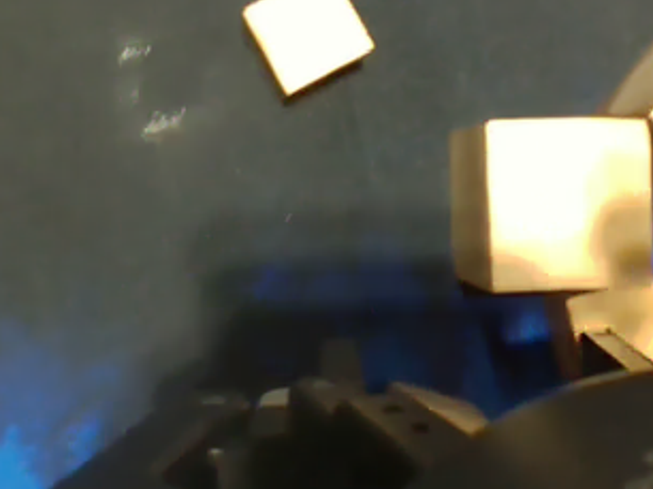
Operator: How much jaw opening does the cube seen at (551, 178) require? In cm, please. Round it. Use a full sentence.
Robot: Side to side, the width of the cube seen at (551, 178) is about 6 cm.
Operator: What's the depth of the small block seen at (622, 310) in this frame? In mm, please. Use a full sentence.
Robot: Relative to the camera, the small block seen at (622, 310) sits at a depth of 302 mm.
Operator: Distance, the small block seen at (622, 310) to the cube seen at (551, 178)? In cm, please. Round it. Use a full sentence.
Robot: A straight line from the small block seen at (622, 310) to the cube seen at (551, 178) would be 5 cm long.
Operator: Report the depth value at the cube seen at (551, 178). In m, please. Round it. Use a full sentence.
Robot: The cube seen at (551, 178) has a depth from the camera of 0.28 m.
